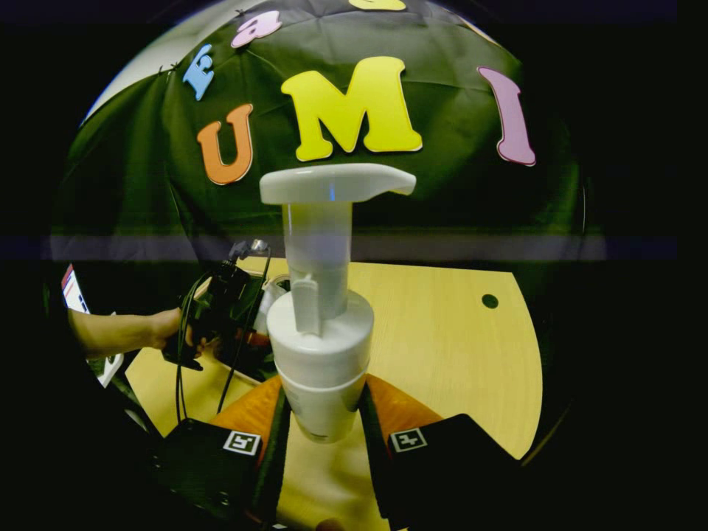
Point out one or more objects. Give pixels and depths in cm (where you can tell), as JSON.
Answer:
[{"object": "white pump bottle", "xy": [320, 346], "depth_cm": 7.8}, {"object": "table", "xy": [441, 346]}]

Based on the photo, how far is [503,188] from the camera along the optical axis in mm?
587

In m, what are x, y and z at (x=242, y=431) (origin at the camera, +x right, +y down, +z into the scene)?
(-0.045, 0.079, 0.071)

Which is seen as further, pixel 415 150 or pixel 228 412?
pixel 415 150

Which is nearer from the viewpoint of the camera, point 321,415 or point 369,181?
point 369,181

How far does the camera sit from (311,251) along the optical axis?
0.244ft

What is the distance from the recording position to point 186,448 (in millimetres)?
46

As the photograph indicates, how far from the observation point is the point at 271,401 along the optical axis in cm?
9.8

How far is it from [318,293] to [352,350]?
0.087ft

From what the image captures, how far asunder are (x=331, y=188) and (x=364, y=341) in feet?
0.195

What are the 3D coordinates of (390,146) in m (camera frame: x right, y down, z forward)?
(0.114, -0.382, 0.608)

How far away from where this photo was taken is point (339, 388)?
0.088 m

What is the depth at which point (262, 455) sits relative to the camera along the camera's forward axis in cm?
5.8

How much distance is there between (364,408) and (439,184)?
0.688 m

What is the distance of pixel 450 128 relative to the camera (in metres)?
0.517

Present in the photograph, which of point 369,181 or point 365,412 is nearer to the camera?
point 369,181

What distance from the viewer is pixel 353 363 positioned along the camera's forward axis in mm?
85
